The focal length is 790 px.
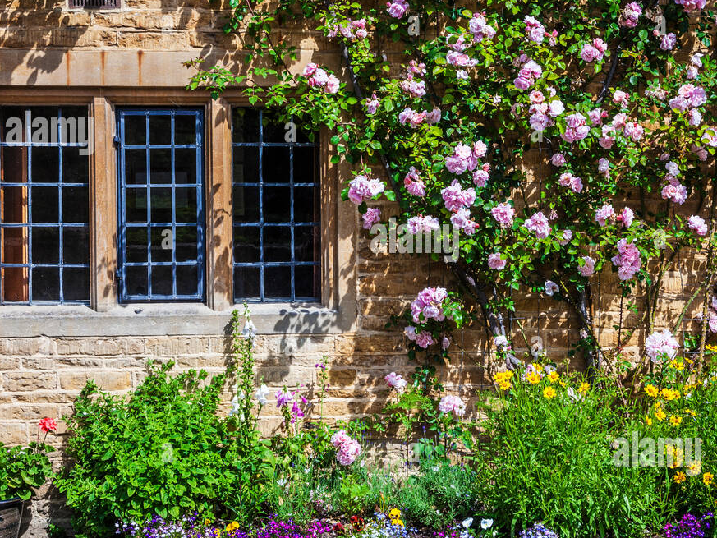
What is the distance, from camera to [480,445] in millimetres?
5767

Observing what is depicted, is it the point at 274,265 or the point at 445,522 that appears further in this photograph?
the point at 274,265

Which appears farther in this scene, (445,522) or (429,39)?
(429,39)

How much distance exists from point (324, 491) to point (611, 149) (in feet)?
10.8

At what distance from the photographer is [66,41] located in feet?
19.9

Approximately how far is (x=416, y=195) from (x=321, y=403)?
1724mm

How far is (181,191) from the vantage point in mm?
6197

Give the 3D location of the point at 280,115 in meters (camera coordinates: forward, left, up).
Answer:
(6.06, 0.58, 1.16)

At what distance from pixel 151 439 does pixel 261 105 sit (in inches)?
102

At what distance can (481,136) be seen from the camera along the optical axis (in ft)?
19.8

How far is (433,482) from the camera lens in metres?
5.45

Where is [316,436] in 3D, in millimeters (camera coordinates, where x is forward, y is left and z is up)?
(5901, 306, -1241)

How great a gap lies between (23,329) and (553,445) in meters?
3.88

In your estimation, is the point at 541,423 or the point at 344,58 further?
the point at 344,58

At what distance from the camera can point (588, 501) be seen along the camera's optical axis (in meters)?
4.81

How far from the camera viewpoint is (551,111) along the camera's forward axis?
5.71 meters

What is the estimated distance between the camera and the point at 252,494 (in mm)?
5319

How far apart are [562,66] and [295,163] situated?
216 centimetres

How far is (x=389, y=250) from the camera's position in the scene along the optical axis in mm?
6067

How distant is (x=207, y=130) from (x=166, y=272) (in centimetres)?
113

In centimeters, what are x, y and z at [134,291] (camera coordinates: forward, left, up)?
(618, 170, -18)
